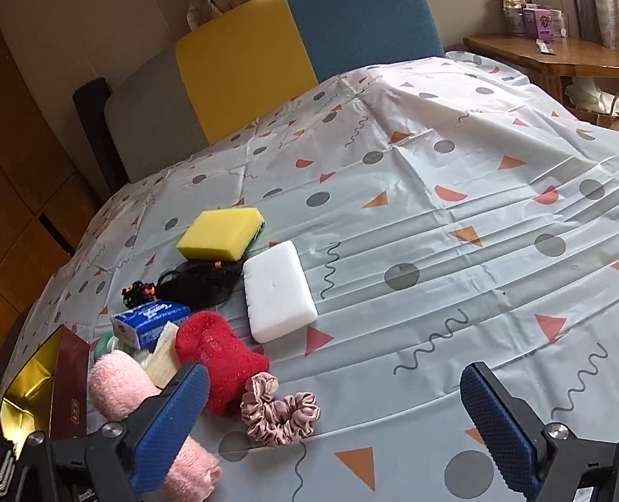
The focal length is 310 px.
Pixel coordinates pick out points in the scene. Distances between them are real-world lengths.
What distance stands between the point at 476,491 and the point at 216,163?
674 mm

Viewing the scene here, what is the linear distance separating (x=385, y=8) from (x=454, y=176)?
0.677 meters

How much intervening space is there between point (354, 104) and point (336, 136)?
3.24 inches

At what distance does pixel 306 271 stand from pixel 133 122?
0.981 metres

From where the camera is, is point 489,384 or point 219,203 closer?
point 489,384

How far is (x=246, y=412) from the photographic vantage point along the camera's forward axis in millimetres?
190

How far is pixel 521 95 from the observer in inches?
16.04

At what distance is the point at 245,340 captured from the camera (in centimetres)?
27.3

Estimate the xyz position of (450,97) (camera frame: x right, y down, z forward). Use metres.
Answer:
(0.207, -0.239, 0.401)

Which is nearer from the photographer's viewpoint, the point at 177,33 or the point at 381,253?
the point at 381,253

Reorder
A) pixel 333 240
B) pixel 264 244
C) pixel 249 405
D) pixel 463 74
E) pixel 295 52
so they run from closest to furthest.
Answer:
pixel 249 405 → pixel 333 240 → pixel 264 244 → pixel 463 74 → pixel 295 52

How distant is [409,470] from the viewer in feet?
0.490

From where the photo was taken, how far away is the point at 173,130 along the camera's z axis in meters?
0.905

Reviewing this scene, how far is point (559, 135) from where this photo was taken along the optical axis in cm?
29.2

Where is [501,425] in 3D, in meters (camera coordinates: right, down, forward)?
(0.055, 0.050, 0.067)

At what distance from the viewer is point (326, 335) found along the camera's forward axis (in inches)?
9.78

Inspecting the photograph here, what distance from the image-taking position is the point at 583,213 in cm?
21.9

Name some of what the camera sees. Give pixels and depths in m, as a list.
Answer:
- pink scrunchie (280, 412): 0.195 m
- bed (439, 233): 0.277 m
- headboard (286, 50): 0.751 m
- white foam block (278, 292): 0.275 m
- yellow sponge (222, 233): 0.360 m
